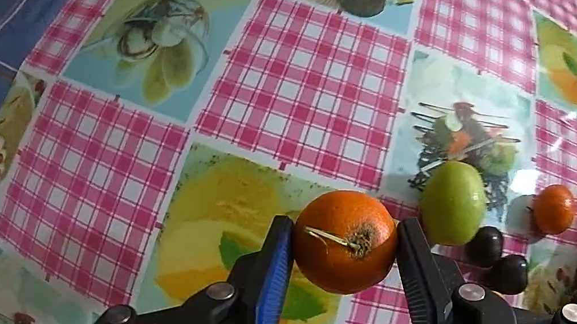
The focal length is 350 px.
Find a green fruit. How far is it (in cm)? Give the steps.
Location: (454, 201)
Edges: (453, 160), (453, 245)
Size in the image = 245 - 160 = 85 px
Actual size ~ 4.9 cm
Depth = focal length * actual size / size in the image = 350 * 4.9 / 85 = 20.2 cm
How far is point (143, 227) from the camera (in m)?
0.176
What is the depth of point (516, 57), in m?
0.284
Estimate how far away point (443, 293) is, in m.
0.072
